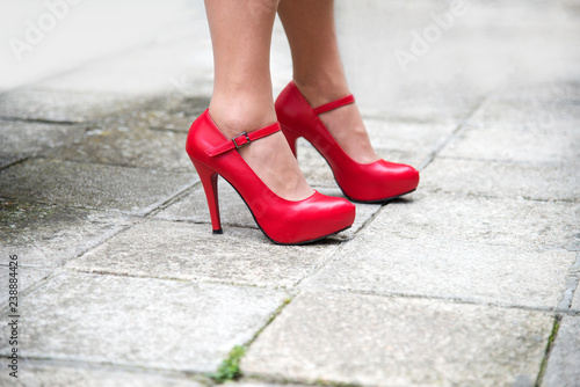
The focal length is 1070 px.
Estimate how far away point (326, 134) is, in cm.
149.1
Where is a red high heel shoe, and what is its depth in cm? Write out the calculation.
Location: (258, 192)
Edge pixels: (187, 138), (331, 234)
Apparent span = √((331 - 187)² + (234 - 138)²) = 173 px
Real span ≈ 21.6 cm
Distance = focal length × real span / apparent span = 1070 × 21.6 / 173 = 133.6 cm
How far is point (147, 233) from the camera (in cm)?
135.0
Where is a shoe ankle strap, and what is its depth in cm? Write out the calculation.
Location: (244, 139)
Edge pixels: (208, 154), (278, 125)
Apparent span = √((278 - 208)² + (154 - 125)²) = 76 px
Real span ≈ 9.5 cm
Distance = focal length × real span / apparent span = 1070 × 9.5 / 76 = 133.8 cm
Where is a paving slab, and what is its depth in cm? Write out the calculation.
Location: (204, 255)
Edge pixels: (70, 262), (325, 257)
Apparent span = √((325 - 70)² + (262 - 257)²) = 255 px
Real span ≈ 30.5 cm
Distance = focal length × real span / apparent span = 1070 × 30.5 / 255 = 128.0 cm
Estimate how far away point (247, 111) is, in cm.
132.8
